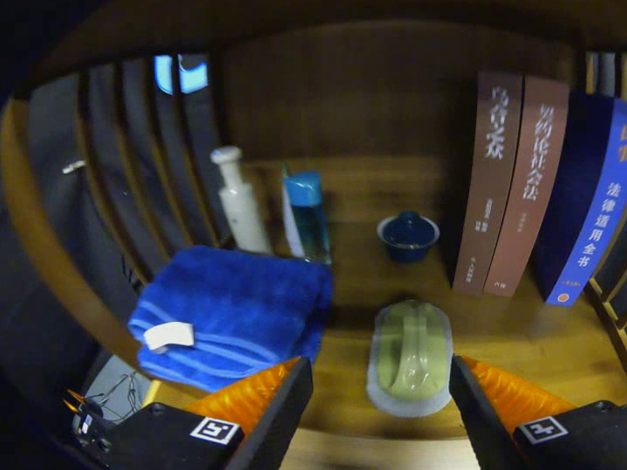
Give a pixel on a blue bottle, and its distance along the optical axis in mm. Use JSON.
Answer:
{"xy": [306, 216], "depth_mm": 316}

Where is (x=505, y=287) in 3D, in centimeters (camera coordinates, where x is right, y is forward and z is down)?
(20.7, 25.6, 6.5)

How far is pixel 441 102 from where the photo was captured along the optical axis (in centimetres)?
29.4

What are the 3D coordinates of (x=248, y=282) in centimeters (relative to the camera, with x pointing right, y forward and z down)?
(-6.5, 26.8, 5.1)

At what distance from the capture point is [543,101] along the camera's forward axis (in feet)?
0.459

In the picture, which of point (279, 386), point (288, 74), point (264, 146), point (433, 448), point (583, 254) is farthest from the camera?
point (264, 146)

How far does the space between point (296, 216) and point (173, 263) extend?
0.151m

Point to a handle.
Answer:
(412, 353)

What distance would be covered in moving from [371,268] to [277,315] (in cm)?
16.0

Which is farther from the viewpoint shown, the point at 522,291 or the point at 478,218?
the point at 522,291

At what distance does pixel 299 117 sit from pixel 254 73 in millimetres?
107

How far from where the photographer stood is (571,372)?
15.2 cm

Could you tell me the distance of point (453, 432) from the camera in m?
0.153

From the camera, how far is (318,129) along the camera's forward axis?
0.371m

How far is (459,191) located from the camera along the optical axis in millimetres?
360

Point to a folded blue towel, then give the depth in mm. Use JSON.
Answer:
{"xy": [234, 313], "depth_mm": 237}

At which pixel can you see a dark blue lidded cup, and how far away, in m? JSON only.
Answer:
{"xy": [408, 235], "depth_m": 0.325}

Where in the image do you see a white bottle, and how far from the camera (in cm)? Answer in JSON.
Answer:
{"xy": [238, 199], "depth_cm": 33.1}

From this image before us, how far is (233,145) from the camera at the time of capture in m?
0.425

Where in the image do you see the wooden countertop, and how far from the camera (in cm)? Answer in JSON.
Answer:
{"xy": [543, 343], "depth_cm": 19.5}

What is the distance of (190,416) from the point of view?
0.072 metres

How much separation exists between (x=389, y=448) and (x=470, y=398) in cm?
13.3

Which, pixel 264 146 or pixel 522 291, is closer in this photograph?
pixel 522 291
